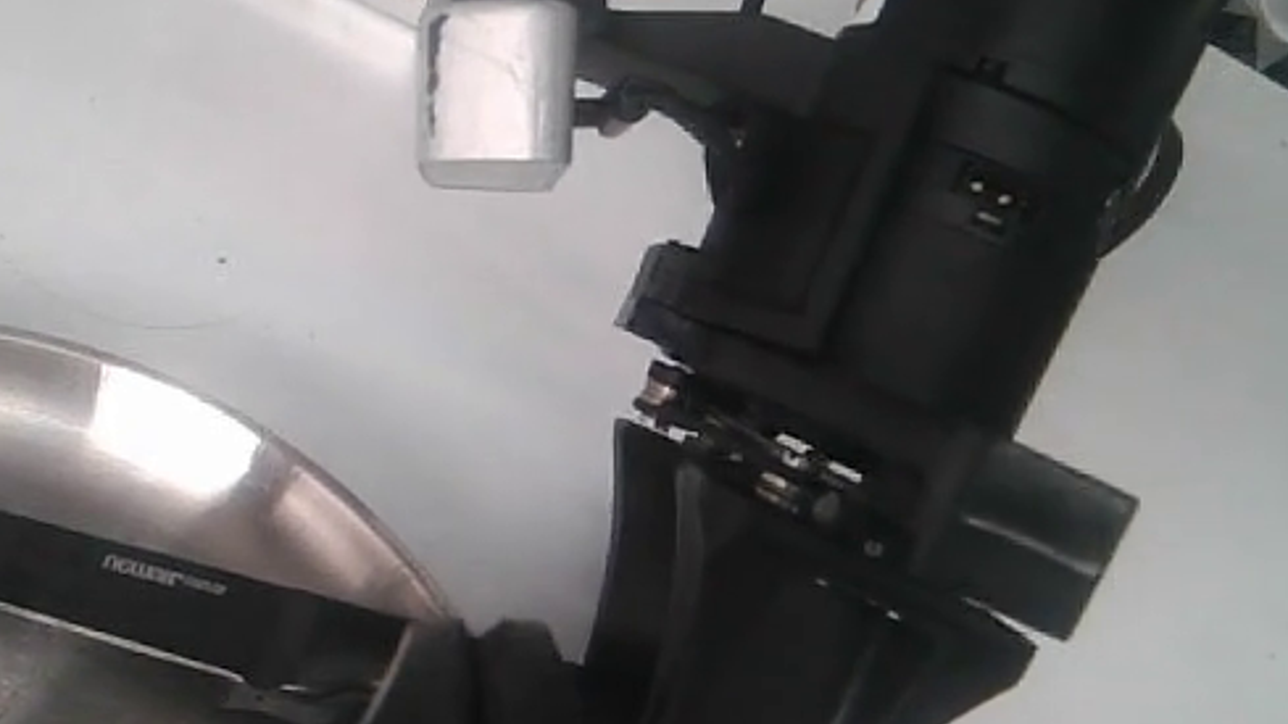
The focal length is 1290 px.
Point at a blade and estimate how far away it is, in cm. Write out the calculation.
Location: (272, 638)
Edges: (40, 619), (65, 527)
Size in pixels = √((65 - 40)² + (619 - 527)²) = 95 px
Physical size ≈ 1.9 cm
Depth = focal length × physical size / size in pixels = 1290 × 1.9 / 95 = 25.8 cm
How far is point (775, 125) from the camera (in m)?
0.19
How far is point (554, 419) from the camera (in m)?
0.33
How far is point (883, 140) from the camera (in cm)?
18.3
